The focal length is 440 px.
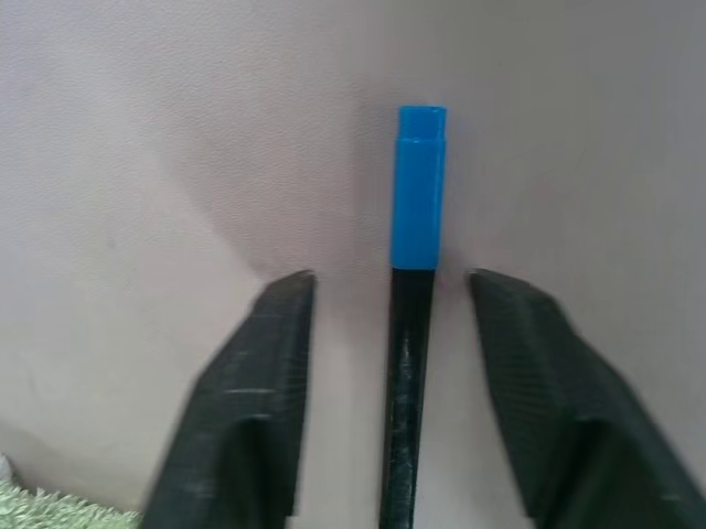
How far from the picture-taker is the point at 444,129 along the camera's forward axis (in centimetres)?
8.8

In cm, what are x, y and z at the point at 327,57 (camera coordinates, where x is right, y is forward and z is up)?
(-0.5, 8.7, 4.2)

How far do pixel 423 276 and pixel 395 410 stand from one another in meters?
0.036

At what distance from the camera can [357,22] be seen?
85mm

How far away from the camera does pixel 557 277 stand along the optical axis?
0.314ft

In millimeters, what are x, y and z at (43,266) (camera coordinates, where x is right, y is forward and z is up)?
(-80, 111, 0)

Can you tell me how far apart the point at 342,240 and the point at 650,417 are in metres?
0.065

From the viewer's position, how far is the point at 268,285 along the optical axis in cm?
10.0

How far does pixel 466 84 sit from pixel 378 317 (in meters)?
0.054

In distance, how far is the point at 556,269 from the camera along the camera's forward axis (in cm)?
9.5

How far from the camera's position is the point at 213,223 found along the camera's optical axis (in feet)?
0.336

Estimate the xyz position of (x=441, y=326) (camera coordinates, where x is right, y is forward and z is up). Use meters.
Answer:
(0.021, 0.103, -0.014)

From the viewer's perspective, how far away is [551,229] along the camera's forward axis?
0.305 ft

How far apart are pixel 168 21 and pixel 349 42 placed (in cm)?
3.7

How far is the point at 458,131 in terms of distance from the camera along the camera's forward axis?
0.089m

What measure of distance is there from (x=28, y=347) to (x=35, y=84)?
7.2 cm

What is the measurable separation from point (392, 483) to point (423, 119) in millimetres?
92

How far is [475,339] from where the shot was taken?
0.102 metres

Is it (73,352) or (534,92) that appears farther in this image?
(73,352)
